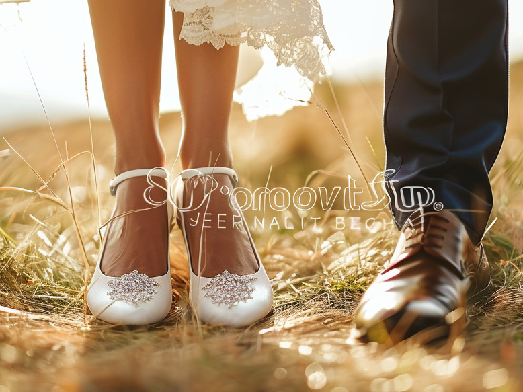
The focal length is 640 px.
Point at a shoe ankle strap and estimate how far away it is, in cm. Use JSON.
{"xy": [197, 174], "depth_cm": 69.1}
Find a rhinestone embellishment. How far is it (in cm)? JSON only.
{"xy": [229, 288], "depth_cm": 63.6}
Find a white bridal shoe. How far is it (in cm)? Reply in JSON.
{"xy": [224, 286], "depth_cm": 63.8}
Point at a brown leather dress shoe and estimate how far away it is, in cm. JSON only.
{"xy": [425, 282], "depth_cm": 56.3}
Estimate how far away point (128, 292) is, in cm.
62.2
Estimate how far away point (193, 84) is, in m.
0.69
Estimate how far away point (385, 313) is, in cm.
53.5
